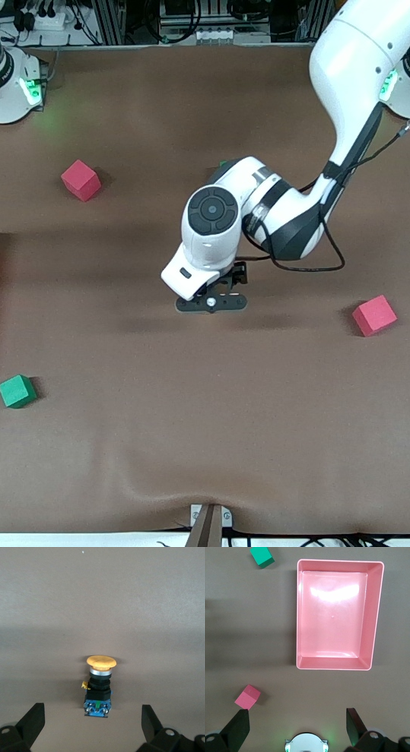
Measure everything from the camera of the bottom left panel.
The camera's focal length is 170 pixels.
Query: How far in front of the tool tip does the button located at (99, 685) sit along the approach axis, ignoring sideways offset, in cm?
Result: Approximately 5.0 centimeters.
